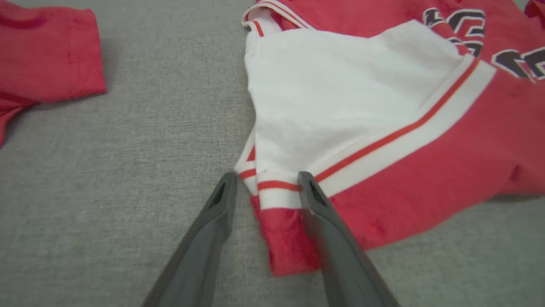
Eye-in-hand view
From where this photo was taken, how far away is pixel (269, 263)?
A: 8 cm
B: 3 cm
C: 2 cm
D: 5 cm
A
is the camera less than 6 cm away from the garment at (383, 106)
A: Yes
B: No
B
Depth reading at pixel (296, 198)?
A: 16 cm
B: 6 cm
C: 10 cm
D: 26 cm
C
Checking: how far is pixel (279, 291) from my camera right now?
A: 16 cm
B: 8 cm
B
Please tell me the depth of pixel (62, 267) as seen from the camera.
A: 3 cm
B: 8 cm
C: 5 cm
B
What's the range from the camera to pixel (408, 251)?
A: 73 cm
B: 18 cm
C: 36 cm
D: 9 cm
D
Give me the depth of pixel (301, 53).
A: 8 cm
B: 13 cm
B
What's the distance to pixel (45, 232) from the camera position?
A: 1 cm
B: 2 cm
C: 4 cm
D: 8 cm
D
